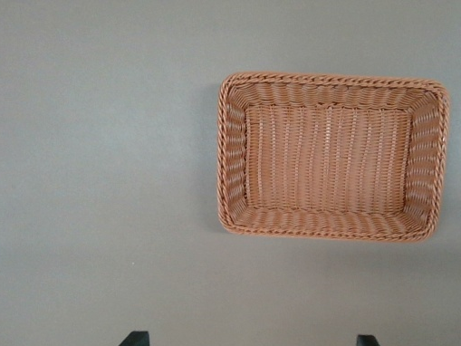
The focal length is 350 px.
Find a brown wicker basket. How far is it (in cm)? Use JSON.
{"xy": [328, 156], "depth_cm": 59.0}
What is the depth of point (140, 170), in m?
0.603
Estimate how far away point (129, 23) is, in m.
0.564
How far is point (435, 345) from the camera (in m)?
0.643
